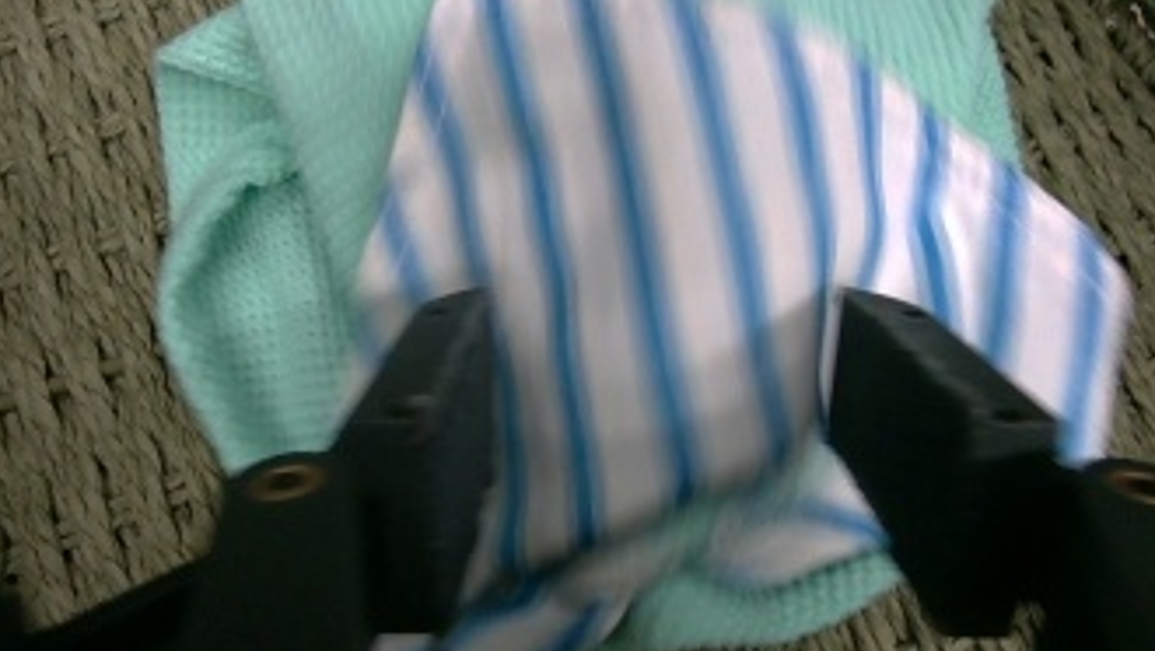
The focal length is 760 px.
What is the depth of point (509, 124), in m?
0.115
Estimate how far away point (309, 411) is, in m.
0.130
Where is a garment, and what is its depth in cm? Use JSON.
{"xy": [663, 274], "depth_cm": 11.2}
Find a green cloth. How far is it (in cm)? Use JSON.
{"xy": [281, 82], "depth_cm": 12.7}
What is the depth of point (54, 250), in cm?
15.0
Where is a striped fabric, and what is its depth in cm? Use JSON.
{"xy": [666, 169], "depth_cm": 11.1}
